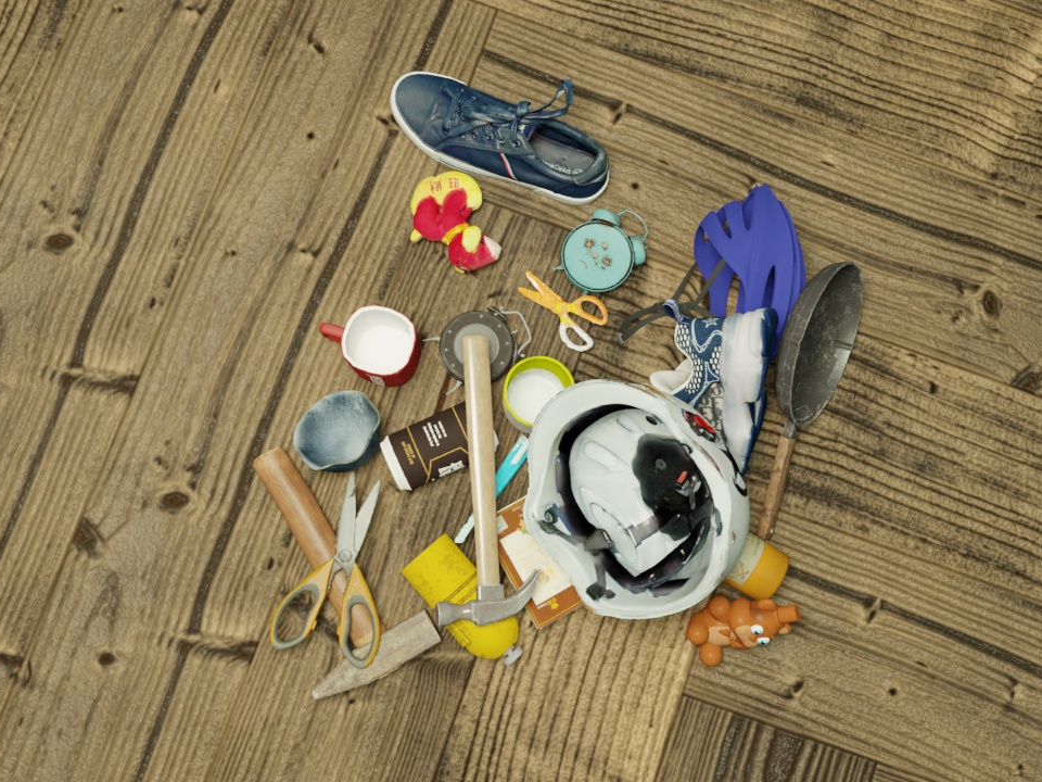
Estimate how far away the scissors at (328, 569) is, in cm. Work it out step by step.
Opposite edges: (378, 482), (340, 650)
Actual size across the line of sight ≈ 20.0 cm
Size in pixels = √((378 - 340)² + (650 - 482)²) = 172 px
Focal length ≈ 1000 px
Depth = focal length · actual size / size in pixels = 1000 · 20.0 / 172 = 116.3 cm
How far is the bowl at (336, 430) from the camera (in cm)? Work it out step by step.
Opposite edges: (292, 434), (379, 434)
Actual size across the line of sight ≈ 10.3 cm
Size in pixels = 379 - 292 = 87 px
Depth = focal length · actual size / size in pixels = 1000 · 10.3 / 87 = 118.4 cm
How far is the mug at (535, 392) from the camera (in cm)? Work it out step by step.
Opposite edges: (560, 362), (509, 420)
Actual size across the line of sight ≈ 9.3 cm
Size in pixels = √((560 - 509)² + (420 - 362)²) = 77 px
Depth = focal length · actual size / size in pixels = 1000 · 9.3 / 77 = 120.8 cm
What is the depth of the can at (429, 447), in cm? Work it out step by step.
Opposite edges: (387, 467), (466, 432)
Actual size across the line of sight ≈ 10.3 cm
Size in pixels = √((466 - 387)² + (467 - 432)²) = 86 px
Depth = focal length · actual size / size in pixels = 1000 · 10.3 / 86 = 119.8 cm
